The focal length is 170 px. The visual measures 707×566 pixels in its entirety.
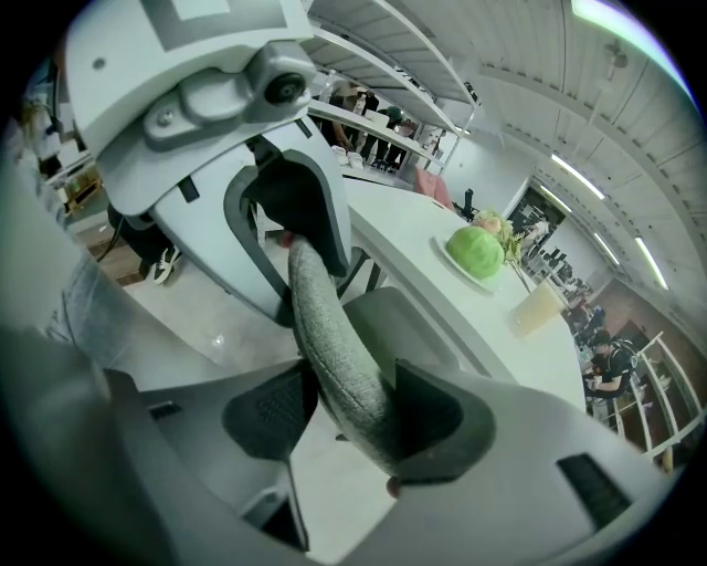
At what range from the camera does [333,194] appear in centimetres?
10.1

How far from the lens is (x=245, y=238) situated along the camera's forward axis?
6.6 cm

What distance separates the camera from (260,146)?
67 mm

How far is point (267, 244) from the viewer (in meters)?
1.230

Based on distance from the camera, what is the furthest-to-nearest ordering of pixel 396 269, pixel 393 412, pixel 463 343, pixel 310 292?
1. pixel 396 269
2. pixel 463 343
3. pixel 310 292
4. pixel 393 412

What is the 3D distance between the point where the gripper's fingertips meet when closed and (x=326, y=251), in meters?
0.076

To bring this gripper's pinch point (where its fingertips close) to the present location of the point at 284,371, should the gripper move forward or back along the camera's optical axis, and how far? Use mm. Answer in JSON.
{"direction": "back", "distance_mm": 40}

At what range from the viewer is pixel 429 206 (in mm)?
523

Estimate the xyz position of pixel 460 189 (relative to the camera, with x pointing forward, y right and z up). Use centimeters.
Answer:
(427.7, 320.2, 272.9)

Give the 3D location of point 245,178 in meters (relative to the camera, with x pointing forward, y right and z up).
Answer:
(0.062, -0.051, 0.046)

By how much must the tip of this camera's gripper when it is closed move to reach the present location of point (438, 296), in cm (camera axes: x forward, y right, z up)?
(8.3, 10.7, 3.0)

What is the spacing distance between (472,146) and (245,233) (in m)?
6.277

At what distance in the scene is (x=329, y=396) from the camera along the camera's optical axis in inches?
2.88

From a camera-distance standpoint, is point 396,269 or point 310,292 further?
point 396,269

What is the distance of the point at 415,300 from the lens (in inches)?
9.78

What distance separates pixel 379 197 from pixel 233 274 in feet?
1.271

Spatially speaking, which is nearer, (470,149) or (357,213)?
(357,213)

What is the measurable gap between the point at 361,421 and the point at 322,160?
14.6 cm

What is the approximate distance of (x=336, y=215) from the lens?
0.350 ft

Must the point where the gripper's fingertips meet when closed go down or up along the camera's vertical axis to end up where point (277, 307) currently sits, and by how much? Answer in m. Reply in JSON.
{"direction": "up", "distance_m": 0.037}

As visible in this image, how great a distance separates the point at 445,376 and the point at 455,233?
0.263 m

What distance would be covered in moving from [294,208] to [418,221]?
30.4 centimetres

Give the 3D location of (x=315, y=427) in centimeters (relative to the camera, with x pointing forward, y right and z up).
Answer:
(57.7, -18.0, -66.0)

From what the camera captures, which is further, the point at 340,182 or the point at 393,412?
the point at 340,182

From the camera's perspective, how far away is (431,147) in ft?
4.948

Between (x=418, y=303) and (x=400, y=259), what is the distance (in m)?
0.078

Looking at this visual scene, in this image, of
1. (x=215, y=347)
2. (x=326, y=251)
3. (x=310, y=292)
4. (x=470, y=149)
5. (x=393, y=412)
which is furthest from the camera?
(x=470, y=149)
